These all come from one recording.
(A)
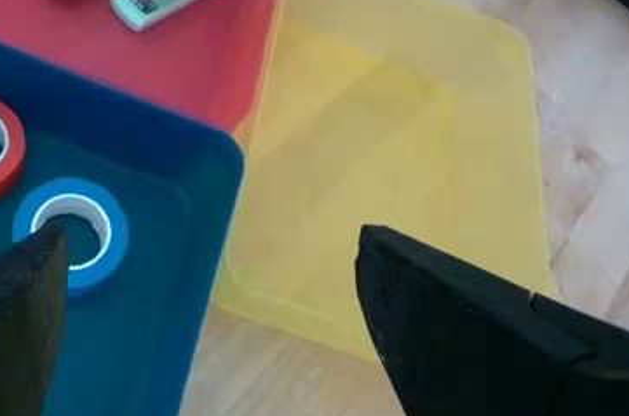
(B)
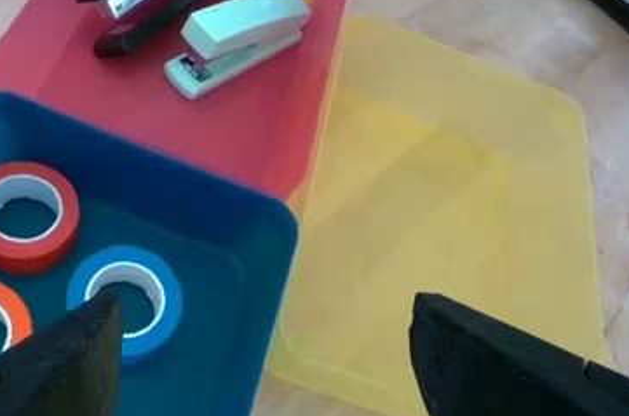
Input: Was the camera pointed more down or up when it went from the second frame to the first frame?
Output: down
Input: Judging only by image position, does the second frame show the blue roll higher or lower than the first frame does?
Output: lower
